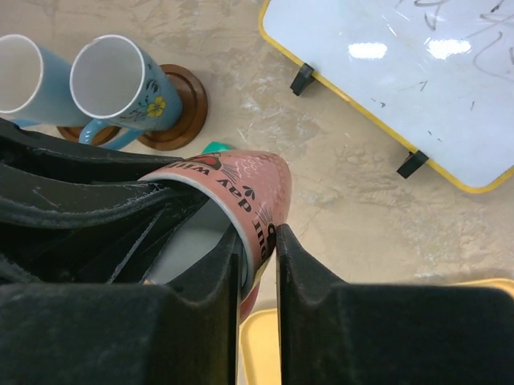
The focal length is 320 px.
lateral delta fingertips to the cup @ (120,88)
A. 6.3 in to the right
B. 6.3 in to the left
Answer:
B.
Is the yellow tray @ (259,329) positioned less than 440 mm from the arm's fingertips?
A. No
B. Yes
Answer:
B.
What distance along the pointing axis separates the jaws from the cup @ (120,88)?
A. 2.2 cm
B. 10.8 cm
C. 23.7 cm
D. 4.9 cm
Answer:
C.
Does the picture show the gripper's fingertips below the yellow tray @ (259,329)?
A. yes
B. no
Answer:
B.
